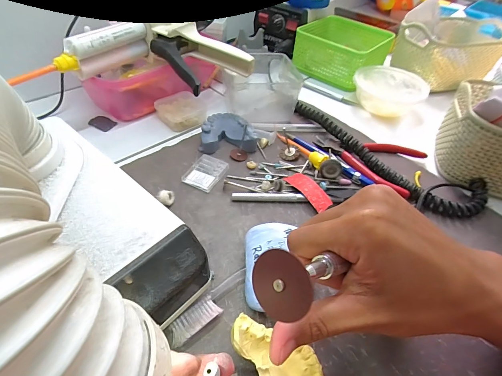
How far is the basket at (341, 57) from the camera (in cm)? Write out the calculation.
Opposite edges: (295, 36), (383, 64)
Real span: about 16.2 cm
Apparent span = sqrt((383 - 295)^2 + (64 - 36)^2) = 92 px
Focal length: about 300 px
Depth = focal length * real span / apparent span = 300 * 16.2 / 92 = 52.8 cm
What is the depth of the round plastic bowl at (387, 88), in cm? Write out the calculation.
Opposite edges: (353, 77), (429, 92)
Real span: about 11.8 cm
Apparent span = sqrt((429 - 353)^2 + (92 - 77)^2) = 77 px
Depth = focal length * real span / apparent span = 300 * 11.8 / 77 = 46.0 cm
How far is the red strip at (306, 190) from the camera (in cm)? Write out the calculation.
Opposite edges: (293, 174), (327, 208)
Real span: about 5.1 cm
Apparent span = sqrt((327 - 293)^2 + (208 - 174)^2) = 48 px
Depth = focal length * real span / apparent span = 300 * 5.1 / 48 = 31.9 cm
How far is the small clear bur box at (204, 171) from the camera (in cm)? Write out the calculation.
Opposite edges: (181, 181), (228, 163)
Real span: about 5.5 cm
Apparent span = sqrt((228 - 181)^2 + (181 - 163)^2) = 50 px
Depth = focal length * real span / apparent span = 300 * 5.5 / 50 = 33.0 cm
